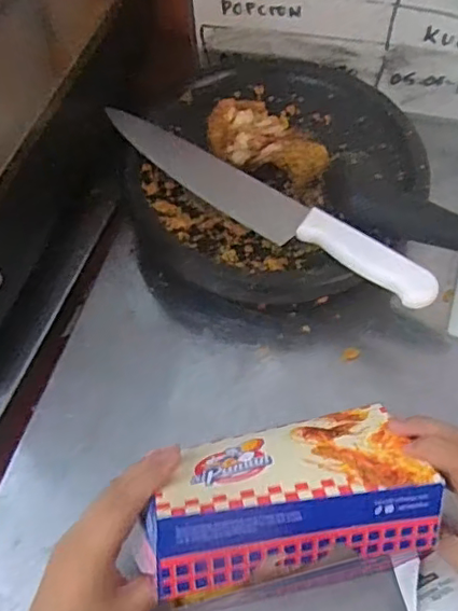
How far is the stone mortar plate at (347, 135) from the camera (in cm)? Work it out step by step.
Edge pixels: (123, 181), (430, 181)
Real size ~ 29.8 cm
Size in pixels = 430 - 123 = 307 px
Focal length ~ 630 px
Depth = focal length * real size / size in pixels = 630 * 29.8 / 307 = 61.2 cm
